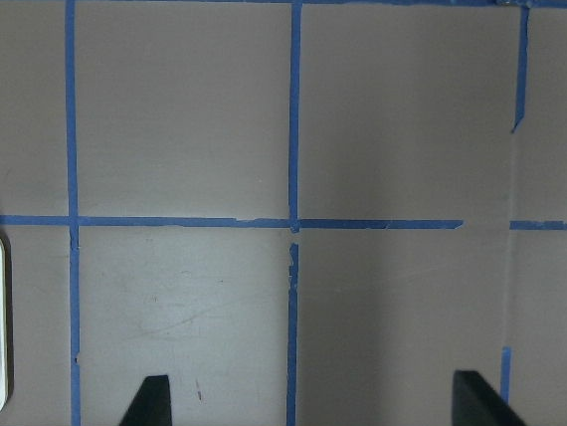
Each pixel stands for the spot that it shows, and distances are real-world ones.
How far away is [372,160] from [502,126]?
0.474ft

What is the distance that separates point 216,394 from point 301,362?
0.10m

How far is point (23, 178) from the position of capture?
49.4 cm

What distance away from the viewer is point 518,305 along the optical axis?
0.52m

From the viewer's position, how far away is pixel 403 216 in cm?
50.8

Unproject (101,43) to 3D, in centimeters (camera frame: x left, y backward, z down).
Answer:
(18.9, -48.2, -17.7)

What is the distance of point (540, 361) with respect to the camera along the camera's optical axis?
527mm

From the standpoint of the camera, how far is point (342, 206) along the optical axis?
0.51 m

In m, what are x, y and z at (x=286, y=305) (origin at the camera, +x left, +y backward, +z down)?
(-0.004, -0.513, 0.102)

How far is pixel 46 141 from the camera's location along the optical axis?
1.609 ft

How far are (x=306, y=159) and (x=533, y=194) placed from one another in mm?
251

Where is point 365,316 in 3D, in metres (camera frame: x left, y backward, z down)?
(-0.091, -0.517, 0.114)

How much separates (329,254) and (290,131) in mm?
139

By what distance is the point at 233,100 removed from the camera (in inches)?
19.34

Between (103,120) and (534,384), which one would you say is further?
(534,384)

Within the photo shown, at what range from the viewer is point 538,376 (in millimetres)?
528

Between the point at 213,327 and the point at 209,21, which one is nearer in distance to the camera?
the point at 209,21

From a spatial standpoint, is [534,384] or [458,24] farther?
[534,384]

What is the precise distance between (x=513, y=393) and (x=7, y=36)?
26.53 inches

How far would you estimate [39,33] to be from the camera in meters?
0.48

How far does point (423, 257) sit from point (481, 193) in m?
0.09
